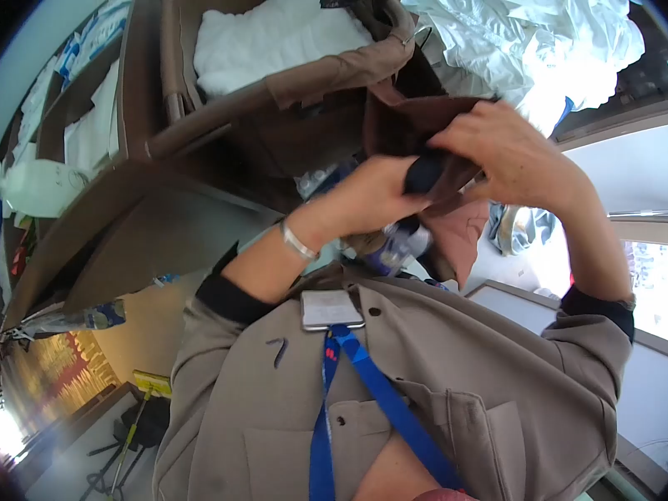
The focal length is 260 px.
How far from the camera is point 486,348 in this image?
0.173 m

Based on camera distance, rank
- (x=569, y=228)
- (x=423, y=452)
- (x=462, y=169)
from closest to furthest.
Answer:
(x=423, y=452), (x=569, y=228), (x=462, y=169)

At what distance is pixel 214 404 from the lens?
0.498ft

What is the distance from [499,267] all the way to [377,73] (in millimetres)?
1468

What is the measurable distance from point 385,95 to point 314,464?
12.38 inches

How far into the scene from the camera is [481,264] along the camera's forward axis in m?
1.294

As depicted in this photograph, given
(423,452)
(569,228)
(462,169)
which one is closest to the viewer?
(423,452)

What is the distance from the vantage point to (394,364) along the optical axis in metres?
0.186

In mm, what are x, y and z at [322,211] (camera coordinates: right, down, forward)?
(-11, -37, 242)

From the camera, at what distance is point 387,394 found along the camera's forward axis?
15.0 centimetres

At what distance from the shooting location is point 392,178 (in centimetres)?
23.2

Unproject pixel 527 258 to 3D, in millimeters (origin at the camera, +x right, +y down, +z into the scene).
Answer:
(1200, 39, 1271)

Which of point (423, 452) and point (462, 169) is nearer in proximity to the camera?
point (423, 452)

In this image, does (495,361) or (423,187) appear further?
(423,187)

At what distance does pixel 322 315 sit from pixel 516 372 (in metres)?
0.181

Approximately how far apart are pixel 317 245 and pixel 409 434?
0.185 meters

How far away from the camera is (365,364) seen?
17.5cm

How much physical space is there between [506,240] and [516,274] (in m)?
0.276

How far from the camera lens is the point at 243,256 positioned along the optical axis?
26.7 centimetres

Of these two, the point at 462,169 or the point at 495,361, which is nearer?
the point at 495,361

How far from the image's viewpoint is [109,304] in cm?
73.9

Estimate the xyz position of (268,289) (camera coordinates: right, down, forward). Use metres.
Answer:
(-0.067, 0.039, 0.255)

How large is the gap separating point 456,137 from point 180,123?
9.90 inches
